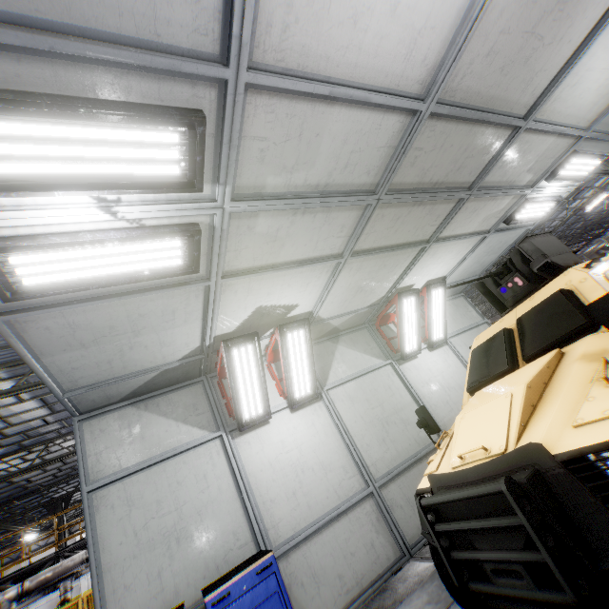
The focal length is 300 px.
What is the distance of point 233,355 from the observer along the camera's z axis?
16.2 ft

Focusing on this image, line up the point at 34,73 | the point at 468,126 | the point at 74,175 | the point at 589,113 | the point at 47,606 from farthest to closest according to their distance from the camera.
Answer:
the point at 47,606
the point at 589,113
the point at 468,126
the point at 74,175
the point at 34,73

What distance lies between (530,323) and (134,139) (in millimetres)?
3541

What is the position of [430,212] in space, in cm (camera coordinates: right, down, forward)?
(199, -145, 480)

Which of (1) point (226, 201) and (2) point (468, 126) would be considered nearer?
(1) point (226, 201)

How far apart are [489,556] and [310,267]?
11.5 feet

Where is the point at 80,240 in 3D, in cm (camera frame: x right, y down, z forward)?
(-177, -51, 240)

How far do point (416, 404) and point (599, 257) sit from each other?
15.3 feet

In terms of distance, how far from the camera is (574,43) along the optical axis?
3.33 m

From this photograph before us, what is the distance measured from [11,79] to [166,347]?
3.32 m

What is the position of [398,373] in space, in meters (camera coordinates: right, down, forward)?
(2.13, 1.57, 6.92)

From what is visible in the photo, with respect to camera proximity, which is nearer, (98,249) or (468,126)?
(98,249)

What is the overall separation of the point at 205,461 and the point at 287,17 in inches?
212

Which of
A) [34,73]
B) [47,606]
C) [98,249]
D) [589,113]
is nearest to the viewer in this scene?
[34,73]

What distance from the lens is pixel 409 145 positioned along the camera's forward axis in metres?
3.32

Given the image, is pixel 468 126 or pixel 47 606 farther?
pixel 47 606

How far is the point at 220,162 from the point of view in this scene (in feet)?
8.20

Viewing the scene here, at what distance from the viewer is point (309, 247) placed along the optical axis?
4062mm

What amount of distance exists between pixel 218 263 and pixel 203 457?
328cm

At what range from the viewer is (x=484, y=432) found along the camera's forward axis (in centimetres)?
212

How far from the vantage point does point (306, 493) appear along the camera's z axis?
16.2 ft

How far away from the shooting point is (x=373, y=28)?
2.27m

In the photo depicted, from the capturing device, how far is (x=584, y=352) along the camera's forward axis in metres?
2.08
